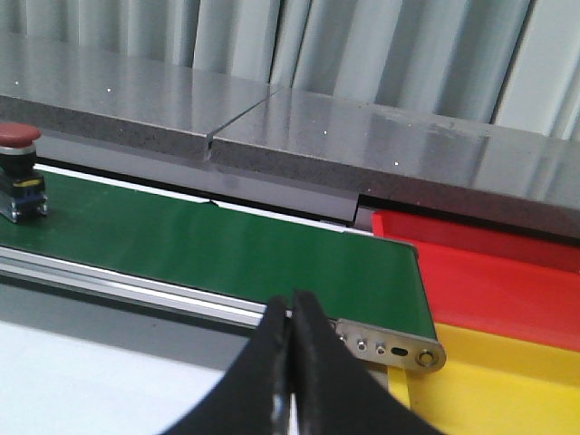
Along where the gripper points, the separation between its tips and the red-capped button is 10in.
The TCP must translate sideways to align with the red-capped button, by 9in left.
